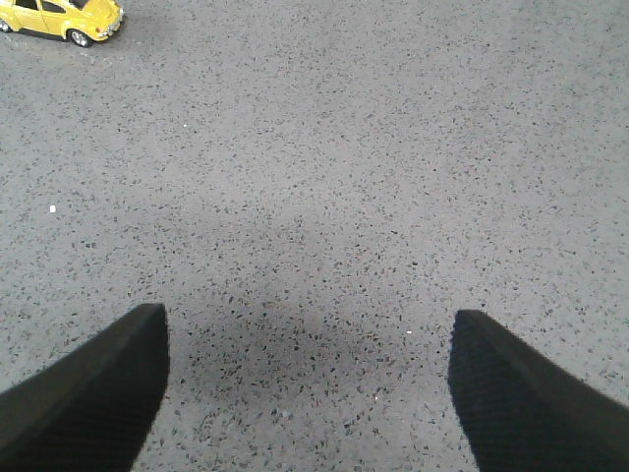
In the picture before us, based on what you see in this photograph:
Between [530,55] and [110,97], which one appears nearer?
[110,97]

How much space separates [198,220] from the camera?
1.012 feet

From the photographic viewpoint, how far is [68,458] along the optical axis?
0.07 m

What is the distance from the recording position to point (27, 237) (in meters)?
0.30

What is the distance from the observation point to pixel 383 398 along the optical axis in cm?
25.7

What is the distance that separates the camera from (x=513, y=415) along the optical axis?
8.8 cm

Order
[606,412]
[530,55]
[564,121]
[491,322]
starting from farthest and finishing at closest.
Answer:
[530,55]
[564,121]
[491,322]
[606,412]

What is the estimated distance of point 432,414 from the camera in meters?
0.25

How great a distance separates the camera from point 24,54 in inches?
15.07

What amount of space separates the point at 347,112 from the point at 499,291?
0.17 metres

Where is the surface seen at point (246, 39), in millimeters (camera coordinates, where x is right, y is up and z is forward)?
(-53, 150, 396)

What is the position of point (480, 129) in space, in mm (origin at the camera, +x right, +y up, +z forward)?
(123, 69, 354)

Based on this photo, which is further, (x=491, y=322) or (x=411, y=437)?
(x=411, y=437)

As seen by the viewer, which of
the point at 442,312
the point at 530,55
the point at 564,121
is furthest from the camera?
the point at 530,55

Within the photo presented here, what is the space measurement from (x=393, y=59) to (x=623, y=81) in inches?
7.10

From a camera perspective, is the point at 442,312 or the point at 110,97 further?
the point at 110,97

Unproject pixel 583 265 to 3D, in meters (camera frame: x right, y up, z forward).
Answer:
(0.167, -0.025, 0.300)

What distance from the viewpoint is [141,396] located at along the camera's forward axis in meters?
0.10

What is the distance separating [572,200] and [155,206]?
27.4 centimetres

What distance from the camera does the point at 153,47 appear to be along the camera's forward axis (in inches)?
15.33

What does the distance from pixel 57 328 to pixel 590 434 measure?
0.896ft

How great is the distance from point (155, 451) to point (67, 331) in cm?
8.4

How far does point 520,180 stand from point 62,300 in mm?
299
